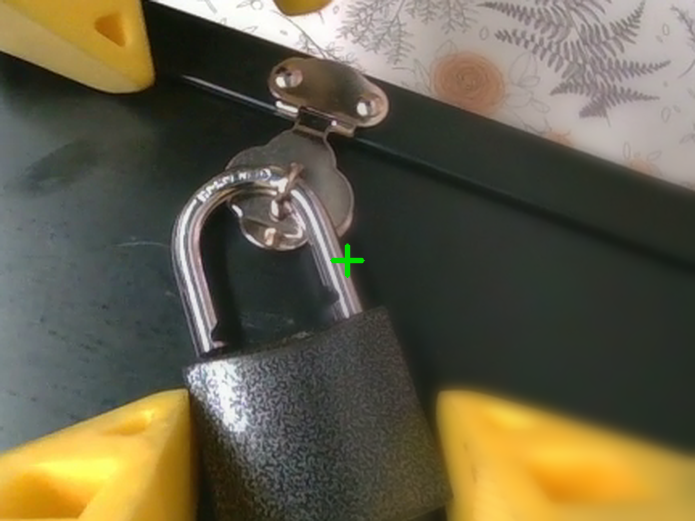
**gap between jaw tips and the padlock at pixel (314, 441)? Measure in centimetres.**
1.3 cm

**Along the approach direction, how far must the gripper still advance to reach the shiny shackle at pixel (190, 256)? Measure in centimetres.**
1.5 cm

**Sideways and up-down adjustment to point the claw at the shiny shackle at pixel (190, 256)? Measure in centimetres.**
2.0 cm to the left and 2.0 cm up

